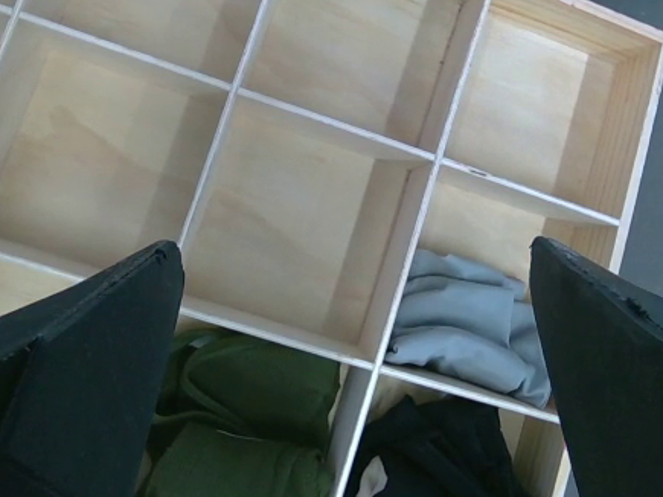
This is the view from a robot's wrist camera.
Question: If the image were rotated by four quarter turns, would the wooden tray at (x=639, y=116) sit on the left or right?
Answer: Right.

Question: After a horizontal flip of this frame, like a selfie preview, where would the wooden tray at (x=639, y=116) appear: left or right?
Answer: Left.

